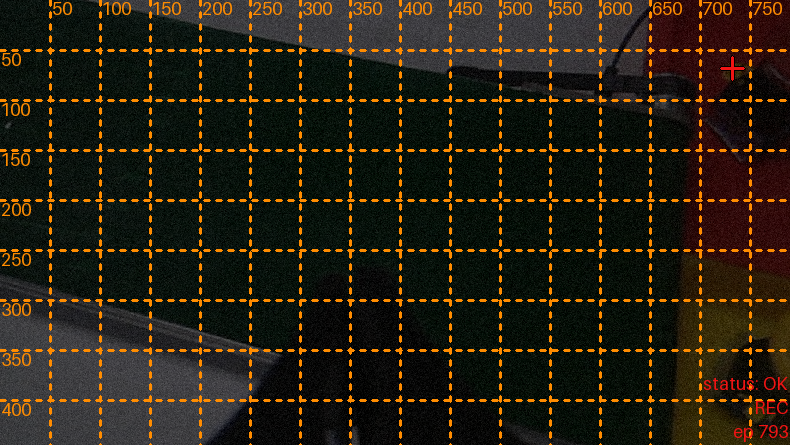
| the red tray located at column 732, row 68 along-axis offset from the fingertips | 26.5cm |
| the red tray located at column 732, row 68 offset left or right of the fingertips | Right 19.9cm |
